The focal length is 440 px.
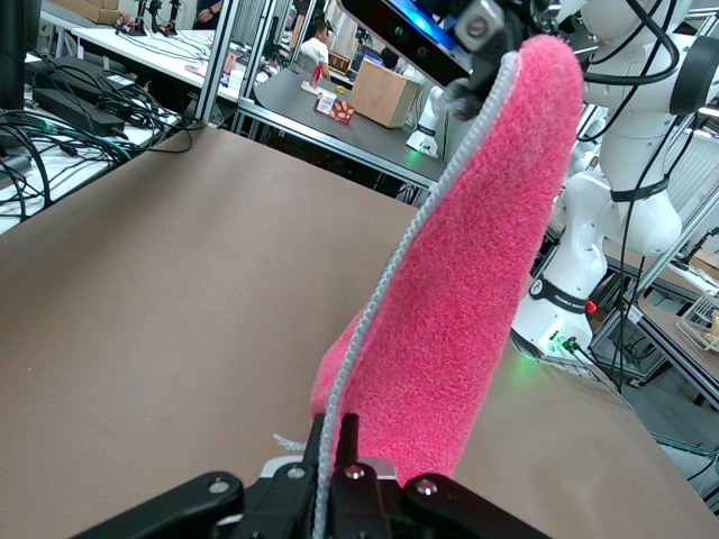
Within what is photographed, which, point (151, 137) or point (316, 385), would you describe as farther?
point (151, 137)

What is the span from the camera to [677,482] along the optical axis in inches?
30.67

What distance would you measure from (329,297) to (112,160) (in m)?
0.553

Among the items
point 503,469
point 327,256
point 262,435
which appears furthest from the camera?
point 327,256

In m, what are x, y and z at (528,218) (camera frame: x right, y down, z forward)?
(0.056, -0.019, 0.147)

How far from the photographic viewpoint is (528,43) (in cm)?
14.2

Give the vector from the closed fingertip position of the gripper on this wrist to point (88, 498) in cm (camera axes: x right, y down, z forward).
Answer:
(-23.1, 13.4, 21.5)

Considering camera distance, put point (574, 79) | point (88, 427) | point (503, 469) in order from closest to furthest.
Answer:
point (574, 79) → point (88, 427) → point (503, 469)

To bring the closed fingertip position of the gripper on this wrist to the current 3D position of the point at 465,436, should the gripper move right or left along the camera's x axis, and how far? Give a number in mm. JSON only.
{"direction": "right", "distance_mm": 50}

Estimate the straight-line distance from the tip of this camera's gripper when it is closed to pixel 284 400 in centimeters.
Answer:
42.3

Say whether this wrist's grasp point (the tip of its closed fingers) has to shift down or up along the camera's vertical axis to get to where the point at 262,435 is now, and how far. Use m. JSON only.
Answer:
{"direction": "down", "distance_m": 0.125}

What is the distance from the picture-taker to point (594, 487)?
67.1 cm

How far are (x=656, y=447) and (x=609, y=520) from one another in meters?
0.324

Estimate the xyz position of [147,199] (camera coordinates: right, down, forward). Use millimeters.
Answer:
(-425, -148, 855)

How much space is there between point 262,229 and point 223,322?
34.8cm

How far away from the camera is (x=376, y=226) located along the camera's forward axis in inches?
49.12

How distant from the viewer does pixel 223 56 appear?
1.279m

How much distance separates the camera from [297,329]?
0.699 metres

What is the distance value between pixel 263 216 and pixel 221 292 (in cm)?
34.3

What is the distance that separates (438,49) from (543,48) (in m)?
0.172

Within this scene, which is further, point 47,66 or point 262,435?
point 47,66

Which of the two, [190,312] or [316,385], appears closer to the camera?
[316,385]

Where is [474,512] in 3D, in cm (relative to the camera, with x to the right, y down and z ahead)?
(2.6, 5.5, 9.9)

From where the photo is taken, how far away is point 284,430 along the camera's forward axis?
52.3 centimetres

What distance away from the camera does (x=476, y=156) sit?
137 mm

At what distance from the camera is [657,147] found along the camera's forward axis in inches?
30.52

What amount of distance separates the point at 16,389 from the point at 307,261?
54.8cm
